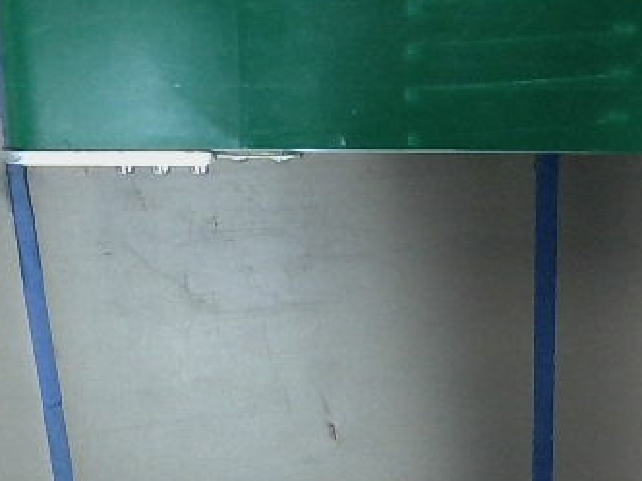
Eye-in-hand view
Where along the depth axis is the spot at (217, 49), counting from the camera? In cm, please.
roughly 33.1 cm
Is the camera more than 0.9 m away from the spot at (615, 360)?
no
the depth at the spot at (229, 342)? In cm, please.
roughly 42.9 cm
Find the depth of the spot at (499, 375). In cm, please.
roughly 43.1 cm
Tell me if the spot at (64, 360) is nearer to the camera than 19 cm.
no
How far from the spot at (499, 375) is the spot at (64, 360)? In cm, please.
roughly 21.2 cm
